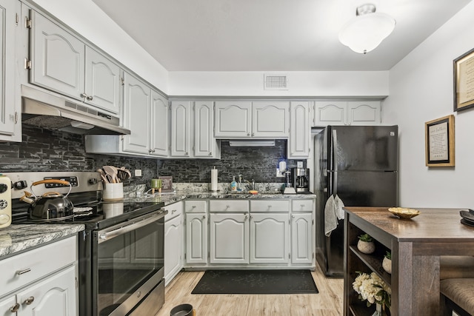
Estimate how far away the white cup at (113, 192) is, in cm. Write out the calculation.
Endpoints: (102, 191), (123, 191)
Actual size ≈ 18.8 cm
Apparent size = 123 − 102 = 21 px
Focal length ≈ 240 px
Depth = focal length × actual size ÷ apparent size = 240 × 18.8 ÷ 21 = 214.9 cm
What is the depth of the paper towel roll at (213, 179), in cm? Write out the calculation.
Endpoints: (214, 166), (214, 191)
Actual size ≈ 35.7 cm
Apparent size = 191 − 166 = 25 px
Depth = focal length × actual size ÷ apparent size = 240 × 35.7 ÷ 25 = 342.7 cm
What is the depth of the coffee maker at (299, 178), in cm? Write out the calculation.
Endpoints: (300, 167), (300, 192)
Actual size ≈ 34.8 cm
Apparent size = 192 − 167 = 25 px
Depth = focal length × actual size ÷ apparent size = 240 × 34.8 ÷ 25 = 334.1 cm
